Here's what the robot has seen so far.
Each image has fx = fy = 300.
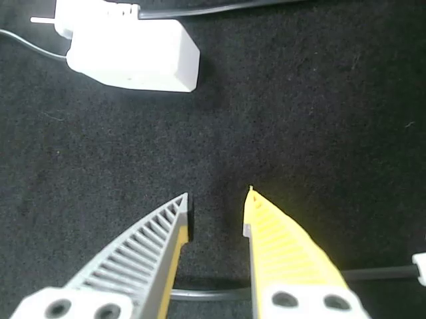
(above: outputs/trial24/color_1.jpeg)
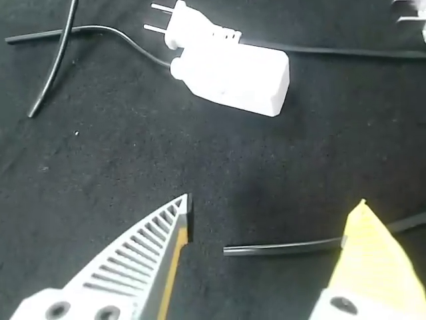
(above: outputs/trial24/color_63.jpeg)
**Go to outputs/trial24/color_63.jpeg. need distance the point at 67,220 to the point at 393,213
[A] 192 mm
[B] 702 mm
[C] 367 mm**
[A]

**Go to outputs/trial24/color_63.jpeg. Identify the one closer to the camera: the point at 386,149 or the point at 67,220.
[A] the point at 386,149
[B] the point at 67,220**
[A]

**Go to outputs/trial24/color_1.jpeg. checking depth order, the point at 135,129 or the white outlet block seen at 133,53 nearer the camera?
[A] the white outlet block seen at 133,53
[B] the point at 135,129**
[A]

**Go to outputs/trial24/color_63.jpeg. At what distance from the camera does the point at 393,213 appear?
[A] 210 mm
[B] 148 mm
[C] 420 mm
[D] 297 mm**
[B]

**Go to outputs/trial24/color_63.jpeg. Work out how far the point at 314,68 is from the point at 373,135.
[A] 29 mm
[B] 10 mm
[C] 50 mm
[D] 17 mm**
[C]

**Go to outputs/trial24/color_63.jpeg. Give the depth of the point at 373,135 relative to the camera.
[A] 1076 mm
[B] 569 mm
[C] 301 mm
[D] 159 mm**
[D]

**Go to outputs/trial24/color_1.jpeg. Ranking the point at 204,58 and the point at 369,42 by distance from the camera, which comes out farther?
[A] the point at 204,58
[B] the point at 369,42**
[A]

